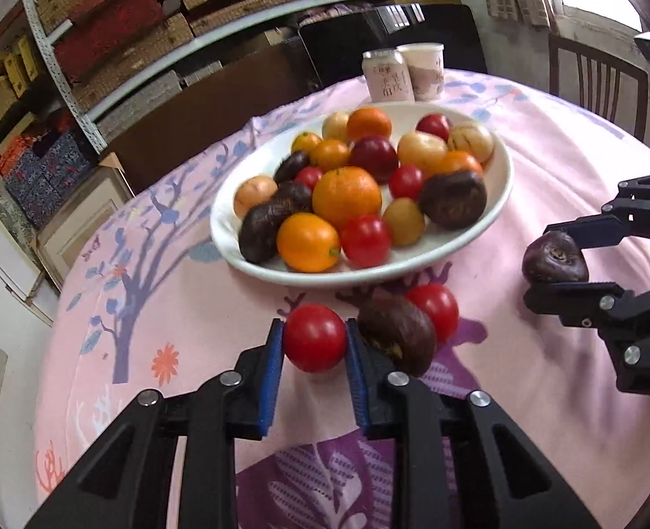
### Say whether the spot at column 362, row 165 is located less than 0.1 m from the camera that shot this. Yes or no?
no

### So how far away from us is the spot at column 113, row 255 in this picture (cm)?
32.4 cm from the camera.

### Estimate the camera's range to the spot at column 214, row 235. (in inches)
Depth: 7.5 in.

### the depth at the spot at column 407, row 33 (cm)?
Its depth is about 82.6 cm.

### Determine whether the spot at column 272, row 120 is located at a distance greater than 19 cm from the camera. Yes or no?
yes

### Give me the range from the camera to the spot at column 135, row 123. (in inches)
Roughly 30.2 in from the viewpoint.

